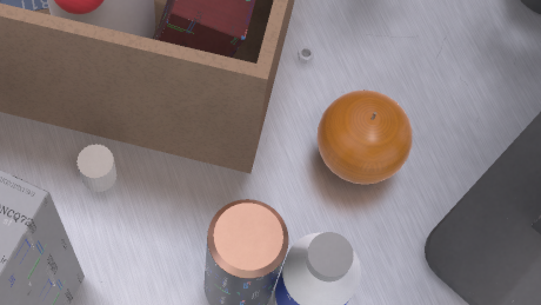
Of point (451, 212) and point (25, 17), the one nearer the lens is point (25, 17).
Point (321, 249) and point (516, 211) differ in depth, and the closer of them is point (321, 249).
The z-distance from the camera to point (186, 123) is 26in.
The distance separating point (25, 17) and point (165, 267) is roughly 9in.
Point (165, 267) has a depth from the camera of 27in.
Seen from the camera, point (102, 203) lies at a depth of 28in.
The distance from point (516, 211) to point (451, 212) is 2in.
